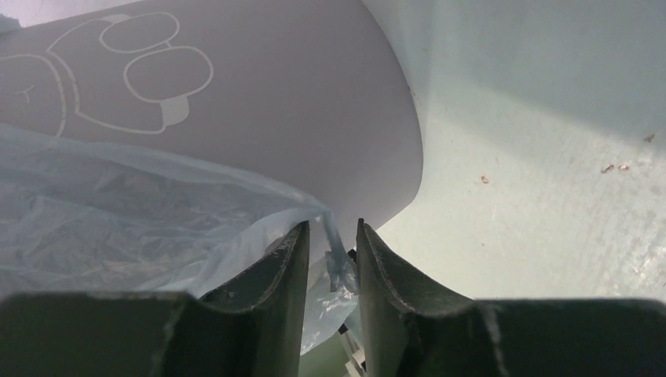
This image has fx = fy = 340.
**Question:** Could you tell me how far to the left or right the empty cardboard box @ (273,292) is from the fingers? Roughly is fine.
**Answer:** No empty cardboard box in view, so I can't say.

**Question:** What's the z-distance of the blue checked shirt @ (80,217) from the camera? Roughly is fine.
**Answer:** I don't see a blue checked shirt.

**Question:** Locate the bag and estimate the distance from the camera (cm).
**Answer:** (141,212), 12 cm

